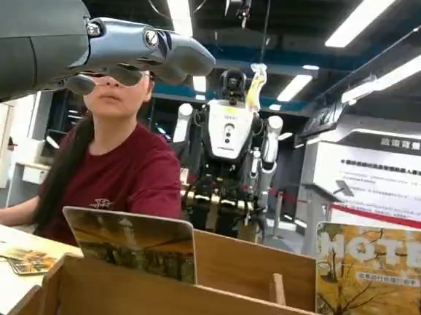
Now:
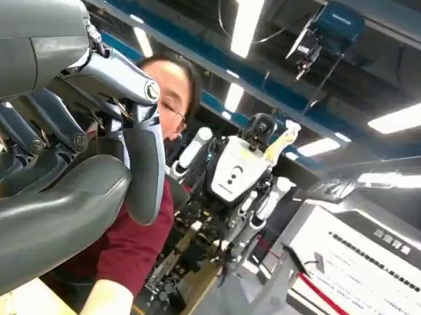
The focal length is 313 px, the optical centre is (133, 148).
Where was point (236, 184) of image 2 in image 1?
[233, 140]
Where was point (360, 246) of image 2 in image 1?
[375, 161]
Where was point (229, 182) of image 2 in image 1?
[227, 141]
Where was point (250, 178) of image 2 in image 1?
[243, 130]
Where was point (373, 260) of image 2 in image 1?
[392, 168]
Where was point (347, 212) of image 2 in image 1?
[348, 136]
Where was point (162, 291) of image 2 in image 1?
hidden
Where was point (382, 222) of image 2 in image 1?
[382, 130]
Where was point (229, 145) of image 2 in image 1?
[212, 109]
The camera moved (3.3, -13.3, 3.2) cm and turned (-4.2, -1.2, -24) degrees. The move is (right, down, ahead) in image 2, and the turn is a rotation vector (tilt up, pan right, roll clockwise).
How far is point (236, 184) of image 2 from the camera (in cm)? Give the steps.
Match in image 1: (233, 140)
Lens distortion: small
Without the rotation = (233, 140) rotated by (4.2, 1.2, 24) degrees = (239, 161)
Disparity in y = 161 − 184 = -23 px
Pixels from centre = 161 − 148 = 13 px
Depth = (focal length × move down − pixels from centre × move ahead) ÷ disparity = (313 × (-13.3) − 13 × 3.2) ÷ (-23) = (-4162.9 − 41.6) ÷ (-23) = -4204.5 ÷ (-23) = 182.8 cm
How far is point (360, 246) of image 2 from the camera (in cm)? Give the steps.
Match in image 1: (375, 161)
Lens distortion: small
Without the rotation = (375, 161) rotated by (4.2, 1.2, 24) degrees = (361, 238)
Disparity in y = 238 − 246 = -8 px, too small to triangulate
Depth by eye ≈ 485.6 cm
